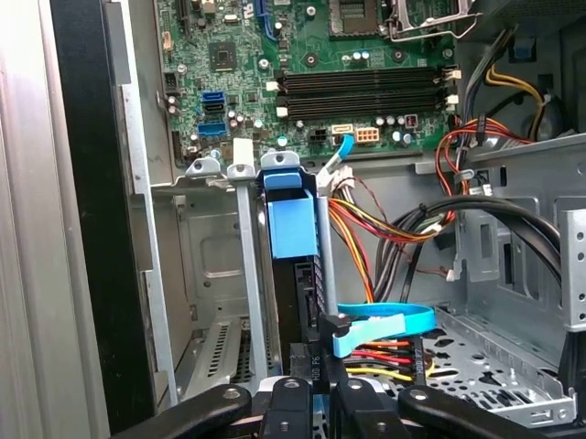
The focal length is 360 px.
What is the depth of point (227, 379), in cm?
20.9
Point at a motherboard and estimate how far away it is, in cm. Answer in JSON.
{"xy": [291, 75], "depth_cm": 29.9}
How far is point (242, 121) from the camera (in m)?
0.296
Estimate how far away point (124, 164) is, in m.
0.145
